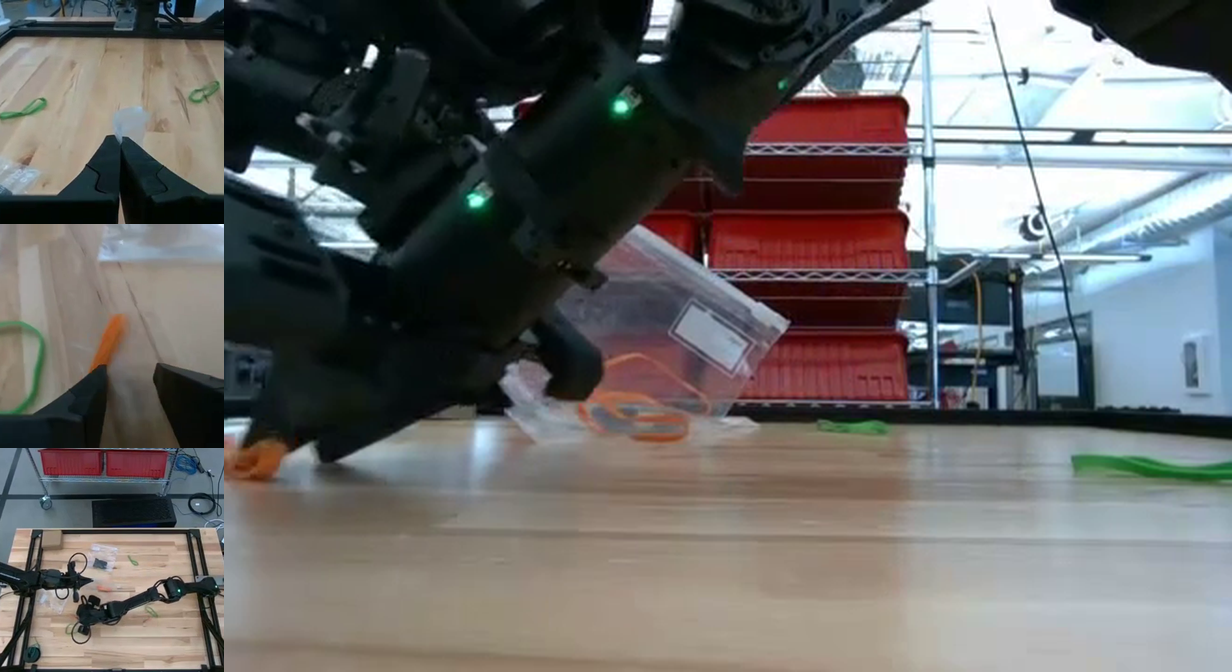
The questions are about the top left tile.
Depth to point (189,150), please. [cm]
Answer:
Around 30.8 cm.
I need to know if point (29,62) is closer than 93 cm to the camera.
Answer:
Yep.
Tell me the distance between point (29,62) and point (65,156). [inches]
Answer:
Just about 11.9 in.
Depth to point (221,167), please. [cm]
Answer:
Close to 28.8 cm.
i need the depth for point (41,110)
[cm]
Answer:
I'd estimate 37.8 cm.
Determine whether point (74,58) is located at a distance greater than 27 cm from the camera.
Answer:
Yep.
